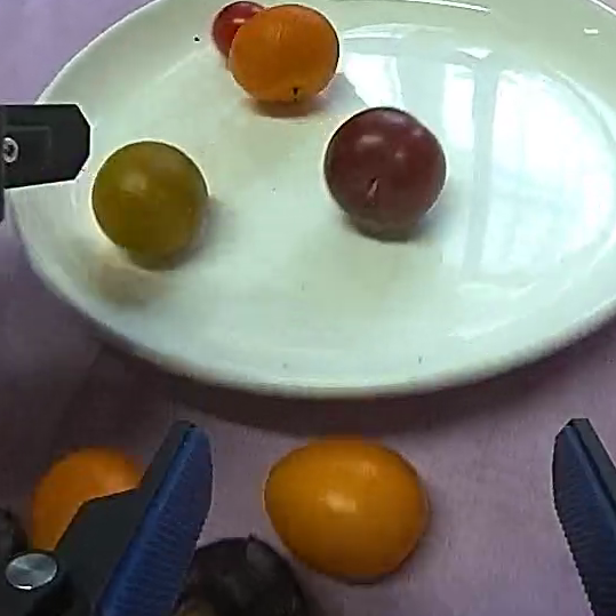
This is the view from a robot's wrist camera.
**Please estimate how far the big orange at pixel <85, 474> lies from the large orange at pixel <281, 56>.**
Straight line: 176 mm.

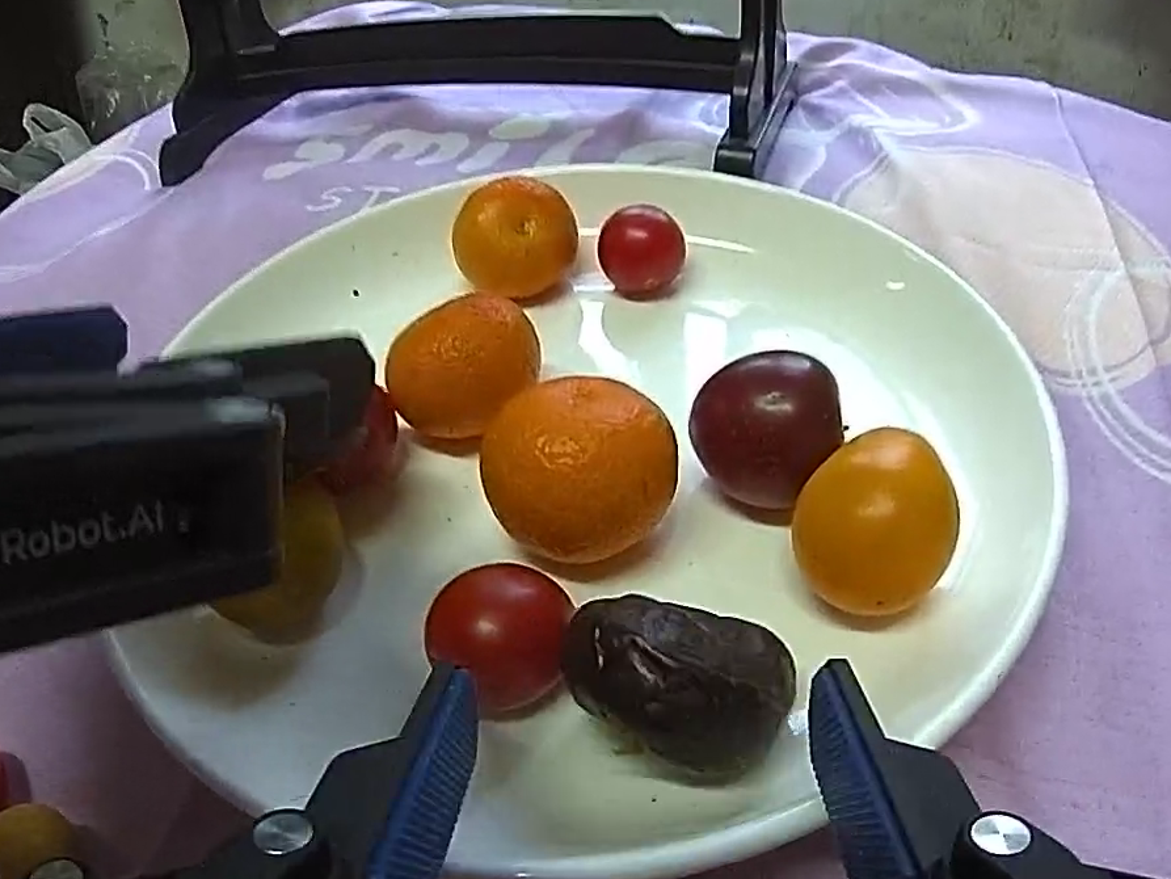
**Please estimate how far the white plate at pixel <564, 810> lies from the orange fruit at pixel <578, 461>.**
Straight line: 72 mm.

